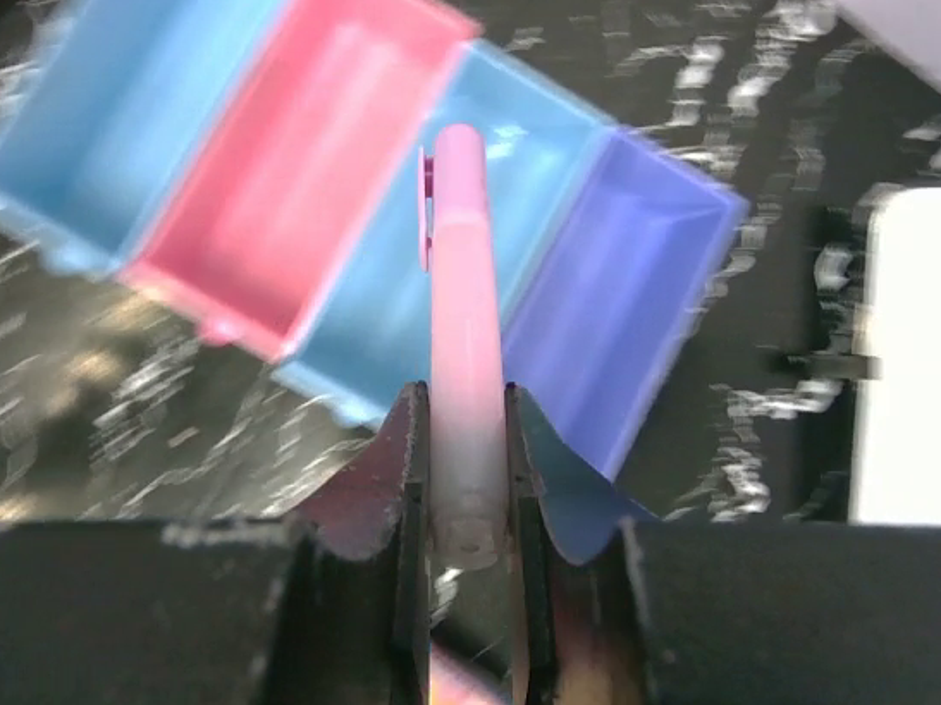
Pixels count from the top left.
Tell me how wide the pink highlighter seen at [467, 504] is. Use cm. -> I'd put it at 1.3 cm.
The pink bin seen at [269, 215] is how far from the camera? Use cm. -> Depth: 35.0 cm.
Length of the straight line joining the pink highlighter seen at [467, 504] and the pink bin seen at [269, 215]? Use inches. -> I'd say 10.9 in.
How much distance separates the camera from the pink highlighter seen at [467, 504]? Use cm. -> Estimated at 10.7 cm.
